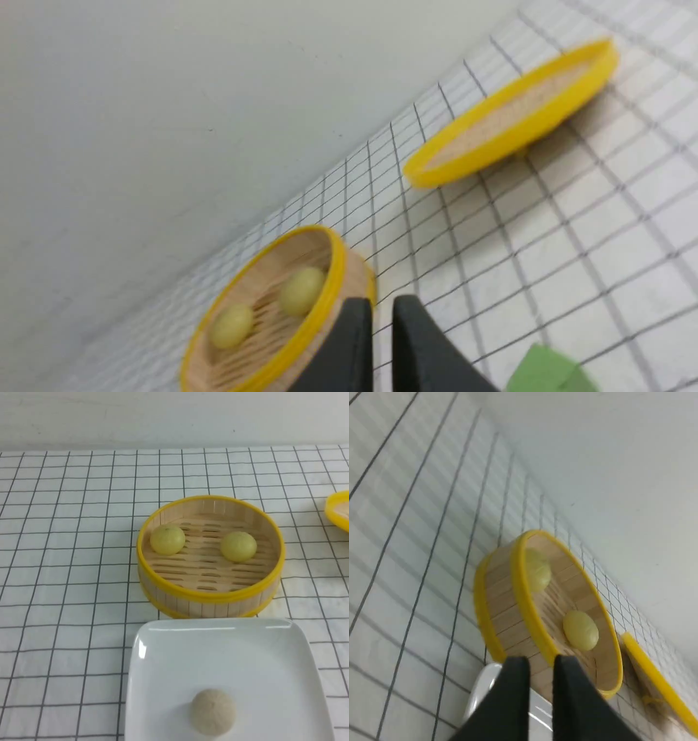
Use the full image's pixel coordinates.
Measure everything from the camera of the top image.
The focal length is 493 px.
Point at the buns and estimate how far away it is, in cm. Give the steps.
Pixel: (232, 324)
Opposite edges: (213, 345), (250, 307)
Span in pixels = √((250 - 213)² + (345 - 307)²) = 53 px
True span ≈ 5.7 cm
Depth = focal length · true span / span in pixels = 493 · 5.7 / 53 = 53.0 cm
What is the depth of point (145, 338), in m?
0.884
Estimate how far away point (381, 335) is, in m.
0.471
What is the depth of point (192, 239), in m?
0.927
